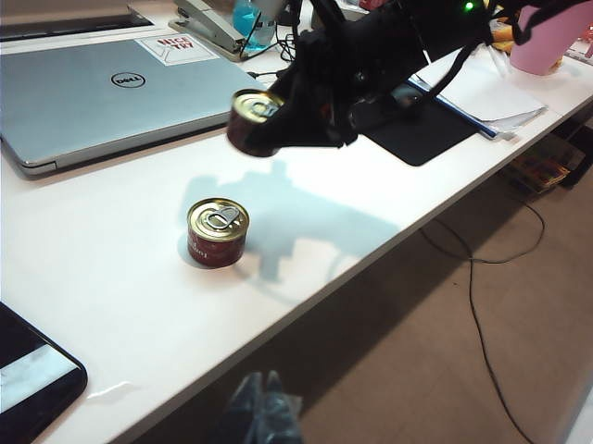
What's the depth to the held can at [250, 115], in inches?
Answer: about 14 inches
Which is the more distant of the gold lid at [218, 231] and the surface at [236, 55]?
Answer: the surface at [236, 55]
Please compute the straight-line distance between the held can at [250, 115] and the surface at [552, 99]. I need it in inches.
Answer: about 30 inches
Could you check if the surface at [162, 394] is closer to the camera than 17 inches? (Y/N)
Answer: Y
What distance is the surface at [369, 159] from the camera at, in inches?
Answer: about 22 inches
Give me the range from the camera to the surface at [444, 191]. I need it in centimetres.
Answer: about 54 centimetres
